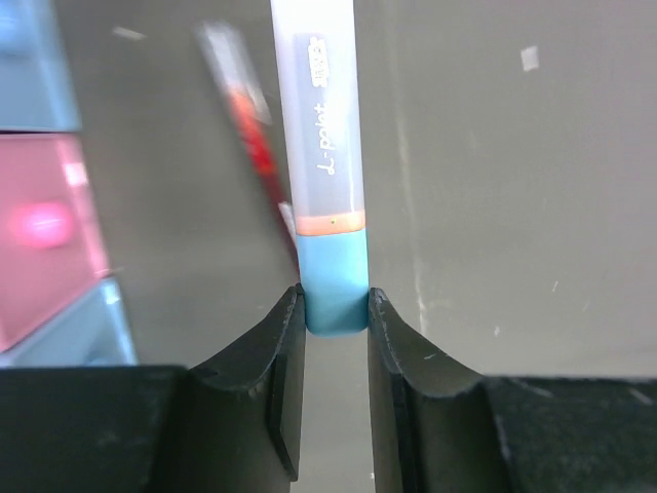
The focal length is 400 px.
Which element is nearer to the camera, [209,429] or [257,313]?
[209,429]

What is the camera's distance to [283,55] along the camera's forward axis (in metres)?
0.114

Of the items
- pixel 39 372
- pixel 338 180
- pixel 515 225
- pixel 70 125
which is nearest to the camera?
pixel 39 372

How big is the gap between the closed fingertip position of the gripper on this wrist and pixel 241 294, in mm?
85

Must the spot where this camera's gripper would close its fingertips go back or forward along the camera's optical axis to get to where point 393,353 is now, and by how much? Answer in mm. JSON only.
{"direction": "back", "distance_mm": 63}

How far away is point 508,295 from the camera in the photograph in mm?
222

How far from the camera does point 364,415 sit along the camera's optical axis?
24.0cm

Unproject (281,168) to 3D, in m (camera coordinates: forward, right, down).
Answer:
(0.200, -0.026, -0.039)

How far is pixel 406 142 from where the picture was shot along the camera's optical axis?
0.199 metres

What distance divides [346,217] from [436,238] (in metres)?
0.099

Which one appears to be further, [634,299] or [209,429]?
[634,299]

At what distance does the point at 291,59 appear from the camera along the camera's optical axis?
0.371 feet

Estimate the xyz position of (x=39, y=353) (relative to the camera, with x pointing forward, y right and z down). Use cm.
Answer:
(15.2, -11.3, 4.1)

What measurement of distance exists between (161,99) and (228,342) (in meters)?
0.131

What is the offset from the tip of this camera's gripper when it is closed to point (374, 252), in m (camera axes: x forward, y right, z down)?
(0.064, 0.020, -0.016)

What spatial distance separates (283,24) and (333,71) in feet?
0.061

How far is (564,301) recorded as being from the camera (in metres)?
0.224

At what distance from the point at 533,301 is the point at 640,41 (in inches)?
5.41

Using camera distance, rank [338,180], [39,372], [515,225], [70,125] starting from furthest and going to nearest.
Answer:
1. [515,225]
2. [70,125]
3. [338,180]
4. [39,372]

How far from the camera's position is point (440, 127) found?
197 millimetres

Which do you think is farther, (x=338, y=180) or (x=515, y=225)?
(x=515, y=225)

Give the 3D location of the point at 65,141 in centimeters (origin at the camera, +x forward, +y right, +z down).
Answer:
(18.3, -12.4, -4.9)

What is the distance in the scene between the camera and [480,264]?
21.7 cm

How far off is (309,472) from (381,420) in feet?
0.633

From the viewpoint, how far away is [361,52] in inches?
7.39

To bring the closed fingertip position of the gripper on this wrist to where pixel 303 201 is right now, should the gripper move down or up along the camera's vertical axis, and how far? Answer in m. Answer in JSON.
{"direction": "up", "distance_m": 0.033}

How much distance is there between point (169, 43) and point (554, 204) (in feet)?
0.678
